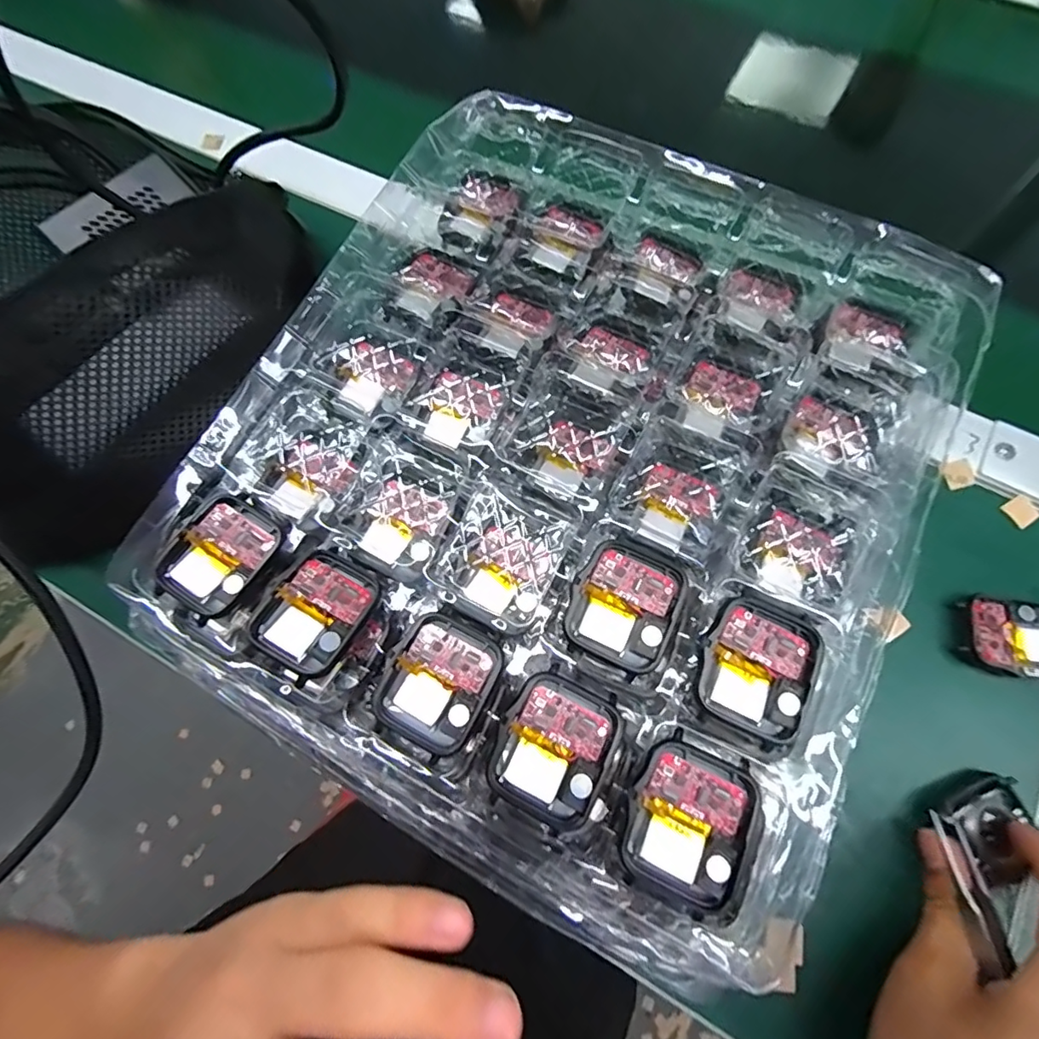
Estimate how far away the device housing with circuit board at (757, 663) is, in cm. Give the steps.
Opposite edges: (785, 610), (730, 726)
Physical span: about 4.5 cm
Apparent span = sqrt((785 - 730)^2 + (726 - 610)^2) = 128 px
Focal length: about 520 px
Distance = focal length * physical span / apparent span = 520 * 4.5 / 128 = 18.3 cm
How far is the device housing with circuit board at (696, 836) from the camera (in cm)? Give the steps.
Opposite edges: (714, 758), (663, 895)
Physical span: about 4.7 cm
Apparent span = sqrt((714 - 663)^2 + (895 - 758)^2) = 146 px
Distance = focal length * physical span / apparent span = 520 * 4.7 / 146 = 16.7 cm
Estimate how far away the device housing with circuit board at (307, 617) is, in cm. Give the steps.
Opposite edges: (352, 569), (284, 665)
Physical span: about 4.4 cm
Apparent span = sqrt((352 - 284)^2 + (665 - 569)^2) = 118 px
Distance = focal length * physical span / apparent span = 520 * 4.4 / 118 = 19.4 cm
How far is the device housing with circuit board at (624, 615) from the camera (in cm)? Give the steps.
Opposite edges: (652, 556), (600, 659)
Physical span: about 4.3 cm
Apparent span = sqrt((652 - 600)^2 + (659 - 556)^2) = 115 px
Distance = focal length * physical span / apparent span = 520 * 4.3 / 115 = 19.4 cm
